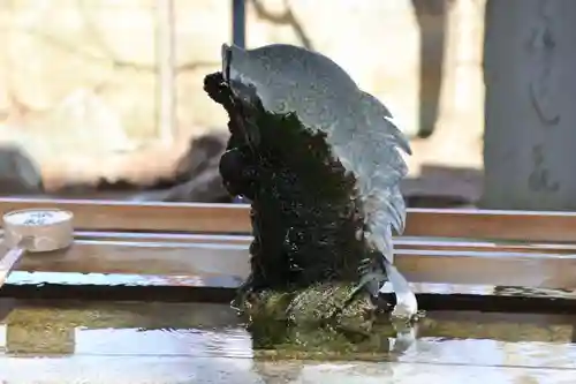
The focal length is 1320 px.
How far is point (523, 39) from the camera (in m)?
1.95
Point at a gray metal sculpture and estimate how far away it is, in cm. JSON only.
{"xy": [313, 185], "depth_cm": 150.6}
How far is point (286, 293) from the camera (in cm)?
154.7
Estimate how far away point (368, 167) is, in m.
1.52
